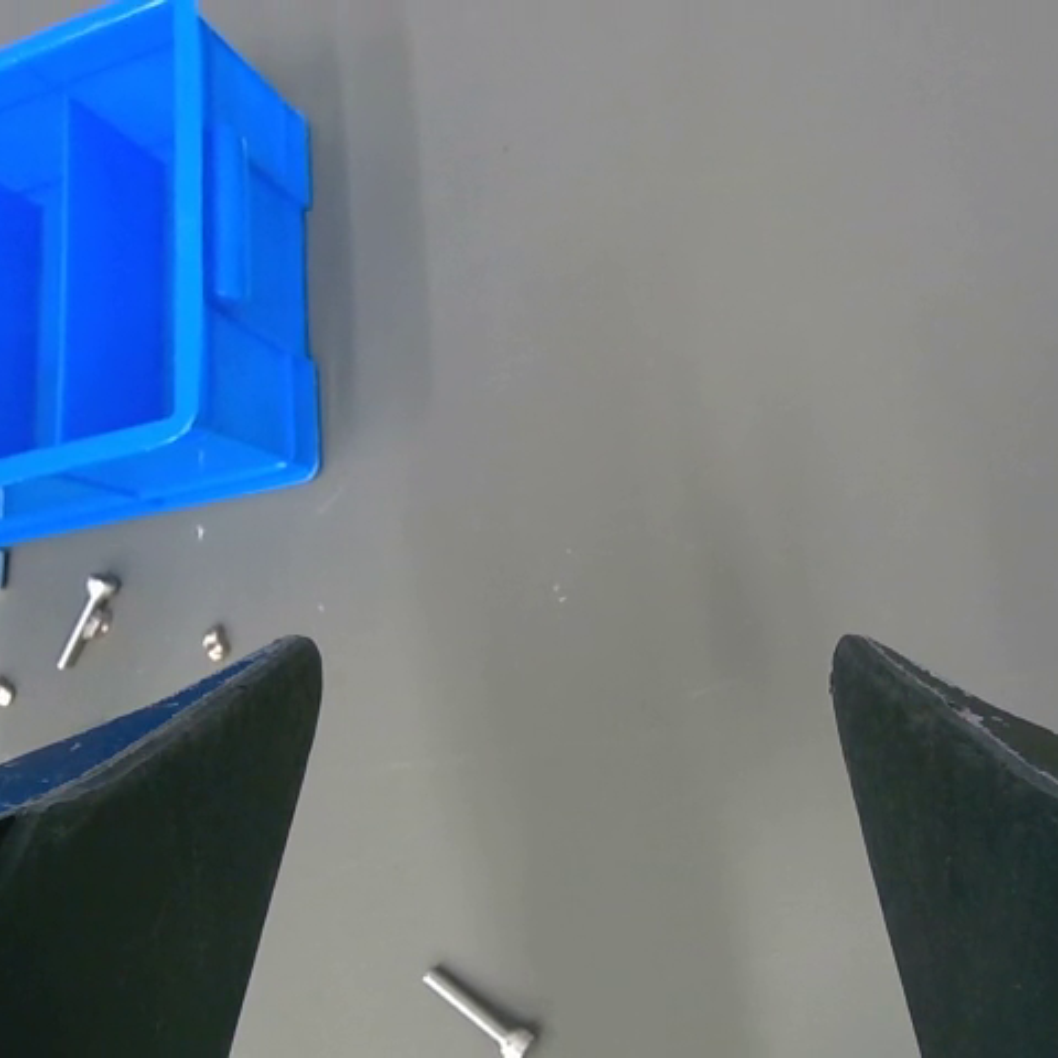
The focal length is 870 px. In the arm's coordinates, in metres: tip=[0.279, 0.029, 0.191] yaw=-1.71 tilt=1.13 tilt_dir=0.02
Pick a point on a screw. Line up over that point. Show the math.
Screw: at (494, 1026)
Spot straight below the gripper: (734, 698)
Error right in the image: about -0.093 m
Error up in the image: about -0.120 m
Image right, in the arm's axes = (cos(yaw), sin(yaw)) = (cos(-1.71), sin(-1.71)) = (-0.139, -0.990)
Image up, in the arm's axes = (-sin(yaw), cos(yaw)) = (0.990, -0.139)
Move = error right * image right + error up * image up = -0.093 * (-0.139, -0.990) + (-0.120) * (0.990, -0.139) = (-0.106, 0.109) m
New position = tip + move = (0.279, 0.029) + (-0.106, 0.109) = (0.173, 0.138) m
Distance to move = sqrt((-0.106)^2 + 0.109^2) = 0.152 m
Lined up to begin with (within 0.02 m)? 0.152 >= 0.02, so no
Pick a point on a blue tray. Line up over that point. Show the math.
Blue tray: at (102, 181)
Spot straight below the gripper: (734, 698)
Error right in the image: about -0.279 m
Error up in the image: about 0.236 m
Image right, in the arm's axes = (cos(yaw), sin(yaw)) = (cos(-1.71), sin(-1.71)) = (-0.139, -0.990)
Image up, in the arm's axes = (-sin(yaw), cos(yaw)) = (0.990, -0.139)
Move = error right * image right + error up * image up = -0.279 * (-0.139, -0.990) + 0.236 * (0.990, -0.139) = (0.272, 0.243) m
New position = tip + move = (0.279, 0.029) + (0.272, 0.243) = (0.551, 0.272) m
Distance to move = sqrt(0.272^2 + 0.243^2) = 0.365 m
Lined up to begin with (within 0.02 m)? 0.365 >= 0.02, so no
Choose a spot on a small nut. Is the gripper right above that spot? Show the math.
Small nut: at (214, 640)
Spot straight below the gripper: (734, 698)
Error right in the image: about -0.232 m
Error up in the image: about 0.026 m
Image right, in the arm's axes = (cos(yaw), sin(yaw)) = (cos(-1.71), sin(-1.71)) = (-0.139, -0.990)
Image up, in the arm's axes = (-sin(yaw), cos(yaw)) = (0.990, -0.139)
Move = error right * image right + error up * image up = -0.232 * (-0.139, -0.990) + 0.026 * (0.990, -0.139) = (0.058, 0.226) m
New position = tip + move = (0.279, 0.029) + (0.058, 0.226) = (0.337, 0.255) m
Distance to move = sqrt(0.058^2 + 0.226^2) = 0.233 m
Lined up (within 0.02 m)? 0.233 >= 0.02, so no
